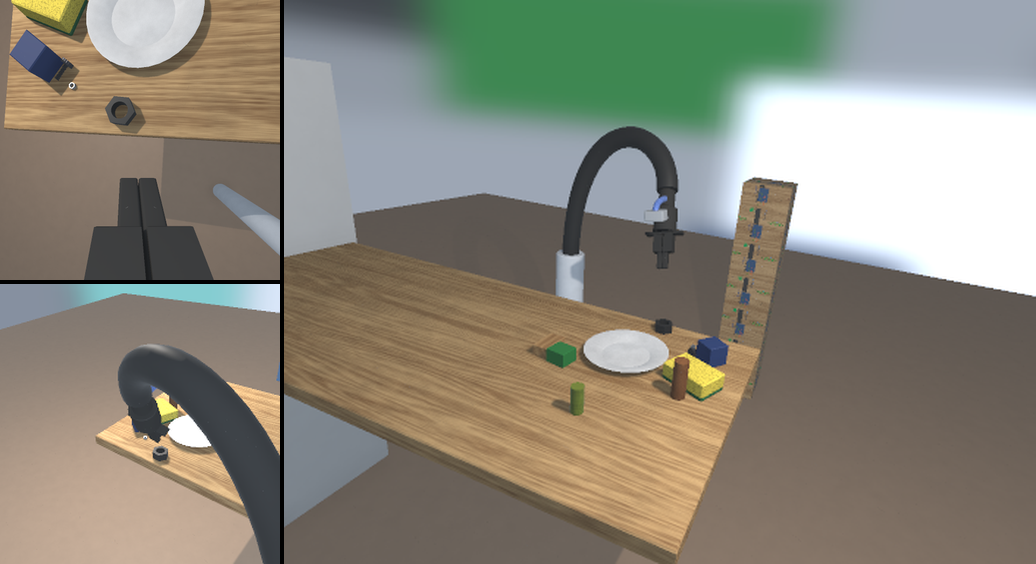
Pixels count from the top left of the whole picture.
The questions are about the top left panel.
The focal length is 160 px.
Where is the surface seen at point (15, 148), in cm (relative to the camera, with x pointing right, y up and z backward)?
(-101.5, -7.5, -121.8)

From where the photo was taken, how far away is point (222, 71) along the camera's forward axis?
229 mm

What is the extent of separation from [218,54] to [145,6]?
13.2 cm

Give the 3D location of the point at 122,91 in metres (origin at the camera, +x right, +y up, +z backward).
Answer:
(-0.029, 0.076, -0.246)

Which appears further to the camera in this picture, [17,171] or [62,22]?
[17,171]

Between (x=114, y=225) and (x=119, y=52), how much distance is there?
1.150 m

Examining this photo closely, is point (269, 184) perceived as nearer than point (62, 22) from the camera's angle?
No

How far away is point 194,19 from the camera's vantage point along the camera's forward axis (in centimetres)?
22.2

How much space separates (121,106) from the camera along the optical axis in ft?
0.805

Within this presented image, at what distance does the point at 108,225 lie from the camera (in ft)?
3.637

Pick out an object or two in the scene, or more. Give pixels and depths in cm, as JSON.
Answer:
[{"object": "bolt", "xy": [64, 68], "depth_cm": 24.7}, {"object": "sponge", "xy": [54, 13], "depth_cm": 22.7}, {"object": "cube", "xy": [36, 56], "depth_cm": 21.6}, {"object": "plate", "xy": [142, 29], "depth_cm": 24.1}, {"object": "nut", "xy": [115, 105], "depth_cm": 23.3}]

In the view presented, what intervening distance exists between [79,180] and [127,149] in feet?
1.406

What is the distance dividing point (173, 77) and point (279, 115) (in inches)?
5.86

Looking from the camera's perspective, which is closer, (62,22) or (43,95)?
(62,22)

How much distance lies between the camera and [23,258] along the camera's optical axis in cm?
118.2

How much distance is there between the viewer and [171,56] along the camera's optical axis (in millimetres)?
222

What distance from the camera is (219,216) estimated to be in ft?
3.361

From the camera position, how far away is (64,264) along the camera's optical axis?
1140 mm
